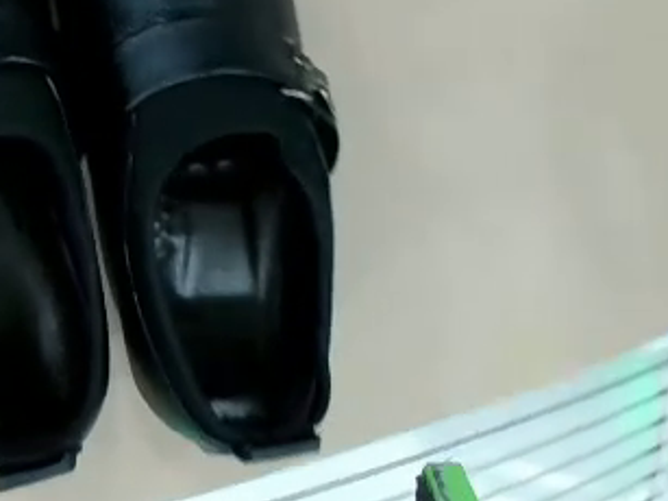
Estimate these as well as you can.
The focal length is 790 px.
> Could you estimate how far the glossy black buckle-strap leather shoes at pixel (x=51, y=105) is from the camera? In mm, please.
191 millimetres
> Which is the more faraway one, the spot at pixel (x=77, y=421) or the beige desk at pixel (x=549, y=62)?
The beige desk at pixel (x=549, y=62)
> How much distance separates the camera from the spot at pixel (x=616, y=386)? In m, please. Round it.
0.68 metres
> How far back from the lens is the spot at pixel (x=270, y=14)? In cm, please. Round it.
24 centimetres
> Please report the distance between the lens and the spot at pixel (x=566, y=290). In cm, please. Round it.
45 centimetres
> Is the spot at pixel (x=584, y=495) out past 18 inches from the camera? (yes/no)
Yes
